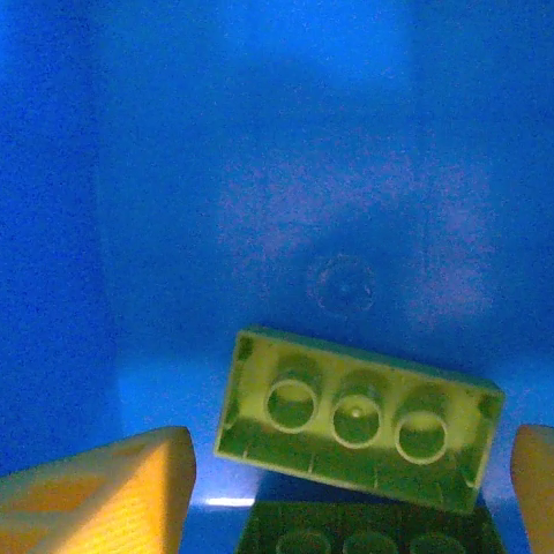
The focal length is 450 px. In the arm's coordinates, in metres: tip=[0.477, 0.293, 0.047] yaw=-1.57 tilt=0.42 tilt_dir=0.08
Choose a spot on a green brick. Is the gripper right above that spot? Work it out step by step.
Green brick: at (356, 421)
Going straight down, the gripper lands at: (353, 431)
Offset right in the image ≈ 0.000 m
Offset up in the image ≈ 0.001 m
Image right, in the arm's axes = (cos(yaw), sin(yaw)) = (cos(-1.57), sin(-1.57)) = (0.001, -1.000)
Image up, in the arm's axes = (-sin(yaw), cos(yaw)) = (1.000, 0.001)
Move = offset right × image right + offset up × image up = 0.000 × (0.001, -1.000) + 0.001 × (1.000, 0.001) = (0.001, 0.000) m
New position = tip + move = (0.477, 0.293) + (0.001, 0.000) = (0.478, 0.293) m
Length of the move = √(0.001² + 0.000²) = 0.001 m
Lined up (within 0.02 m)? 0.001 < 0.02, so yes
